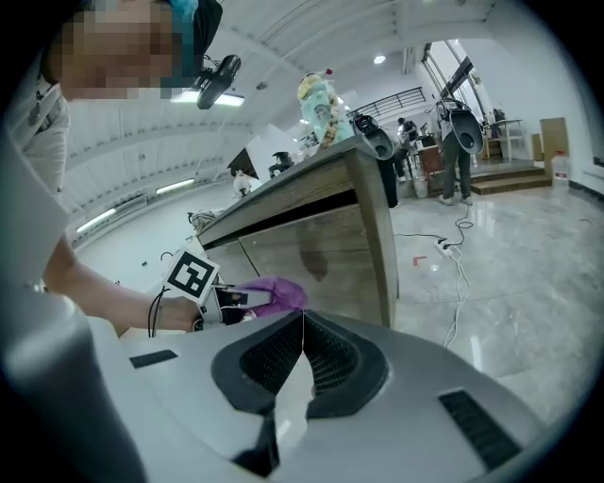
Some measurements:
Q: Depth to the cloth located at x=276, y=292, please.
A: Estimated at 27.3cm.
Q: how far between pixel x=256, y=119 and the cloth located at x=276, y=292
A: I get 410.7cm.
Q: If you measured straight from pixel x=209, y=235 to the cabinet located at x=321, y=250 with a ruler, what would you get?
A: That's roughly 49.8cm.
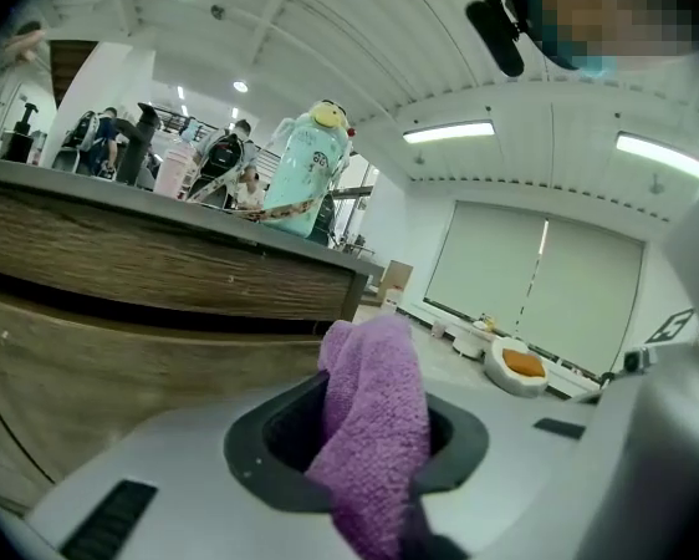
Q: Depth to the cartoon-figure bottle located at x=302, y=168, please.
A: Estimated at 20.6cm.
Q: how far between the cartoon-figure bottle located at x=302, y=168 and pixel x=207, y=224
A: I get 16.0cm.
Q: If you measured straight from pixel x=458, y=120 to pixel x=388, y=285 with a ruler, what would you get?
A: That's roughly 309.3cm.
